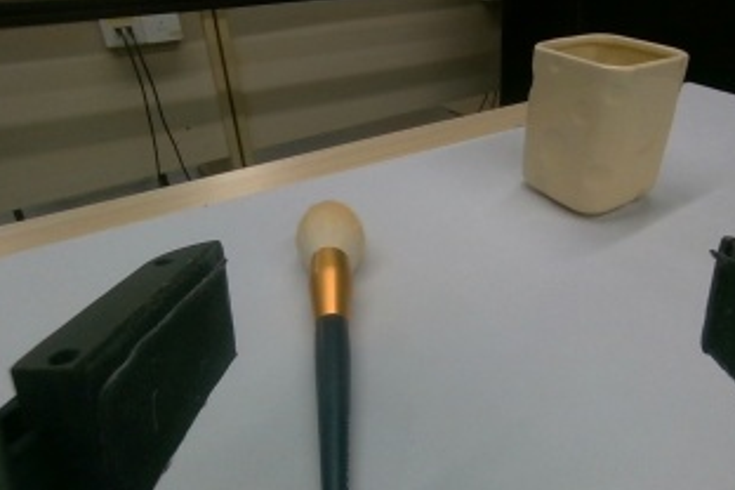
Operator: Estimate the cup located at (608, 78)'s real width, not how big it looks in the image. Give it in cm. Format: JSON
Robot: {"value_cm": 9.5}
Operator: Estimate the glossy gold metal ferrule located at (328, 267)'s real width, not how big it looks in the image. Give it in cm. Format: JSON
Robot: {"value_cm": 2.0}
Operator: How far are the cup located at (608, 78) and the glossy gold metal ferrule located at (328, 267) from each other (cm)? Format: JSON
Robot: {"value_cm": 20.2}
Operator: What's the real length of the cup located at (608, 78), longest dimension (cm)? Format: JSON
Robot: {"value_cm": 13.8}
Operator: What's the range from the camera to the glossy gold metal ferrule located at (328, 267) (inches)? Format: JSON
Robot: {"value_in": 10.9}
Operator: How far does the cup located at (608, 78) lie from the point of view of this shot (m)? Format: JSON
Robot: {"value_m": 0.311}
